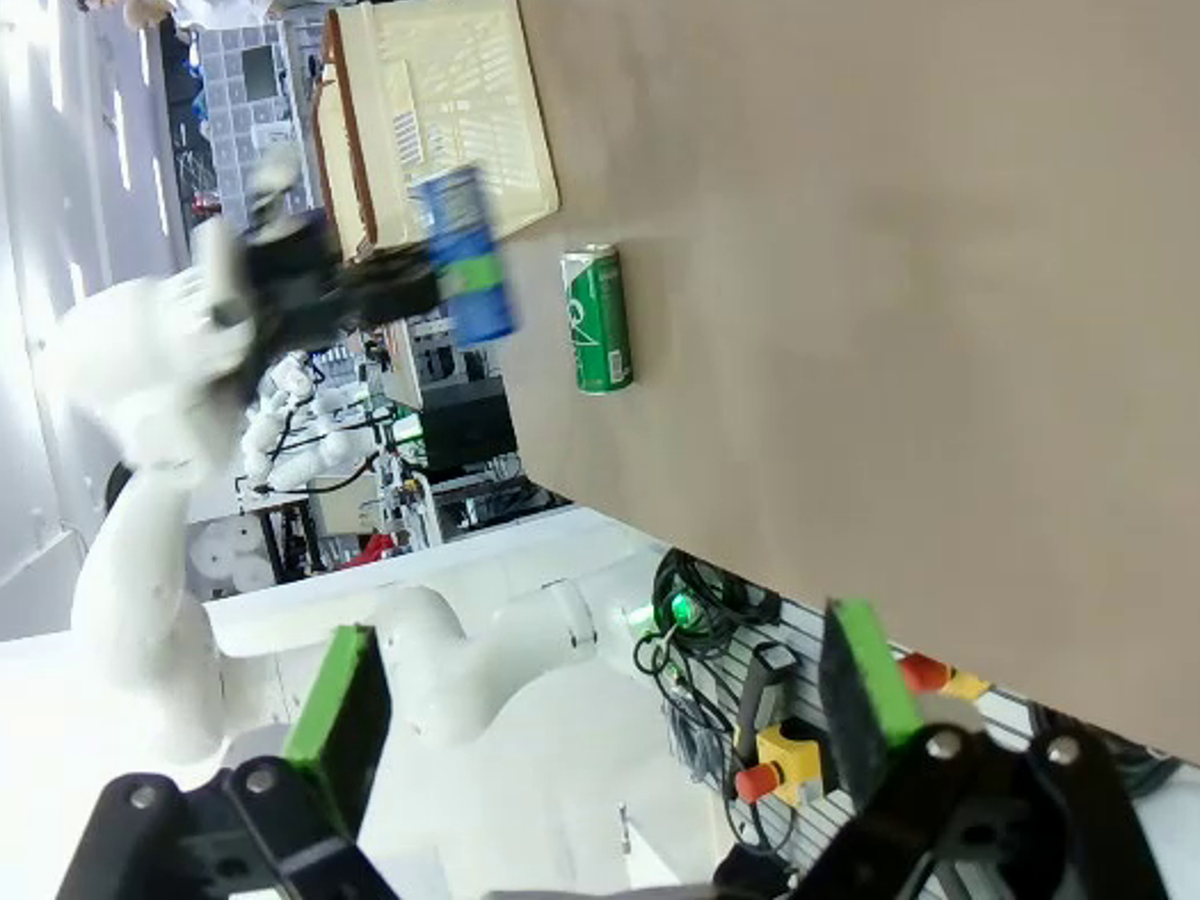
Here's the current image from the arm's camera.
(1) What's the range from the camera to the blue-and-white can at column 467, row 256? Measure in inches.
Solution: It's roughly 22.9 inches from the lens.
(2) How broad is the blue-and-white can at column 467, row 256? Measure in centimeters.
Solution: Roughly 5.2 centimeters.
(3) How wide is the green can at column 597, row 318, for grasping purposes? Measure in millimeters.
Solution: 53 millimeters, roughly.
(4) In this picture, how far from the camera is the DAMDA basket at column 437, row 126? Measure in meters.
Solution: Its depth is about 0.794 meters.
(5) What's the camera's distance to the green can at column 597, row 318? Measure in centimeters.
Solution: 72.3 centimeters.
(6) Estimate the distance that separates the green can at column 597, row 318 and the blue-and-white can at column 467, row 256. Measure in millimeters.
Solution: About 177 millimeters, straight-line.
